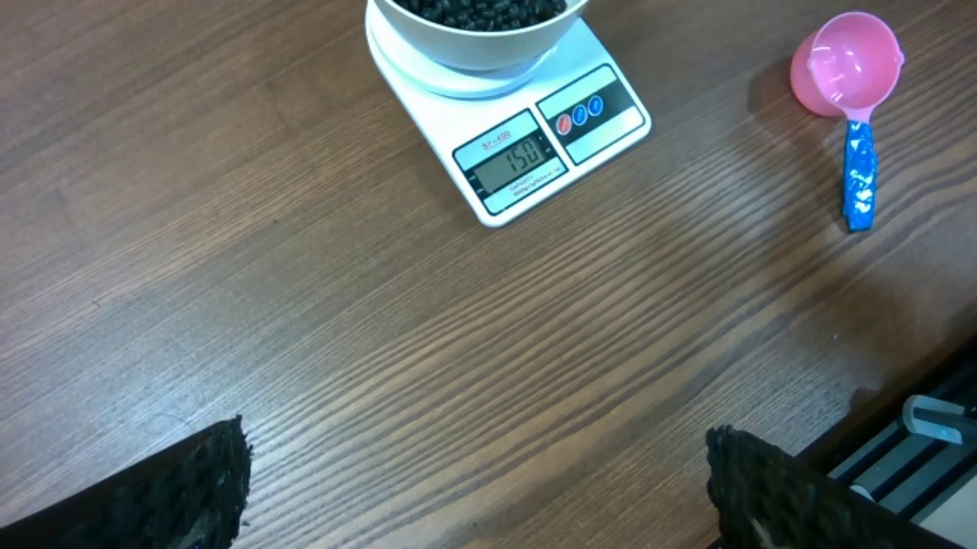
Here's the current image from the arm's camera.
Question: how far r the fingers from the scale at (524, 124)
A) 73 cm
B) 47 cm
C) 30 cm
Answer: C) 30 cm

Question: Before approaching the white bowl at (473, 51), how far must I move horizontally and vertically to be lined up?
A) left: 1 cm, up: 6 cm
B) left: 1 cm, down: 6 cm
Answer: A) left: 1 cm, up: 6 cm

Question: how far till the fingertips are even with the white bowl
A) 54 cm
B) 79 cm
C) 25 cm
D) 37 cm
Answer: C) 25 cm

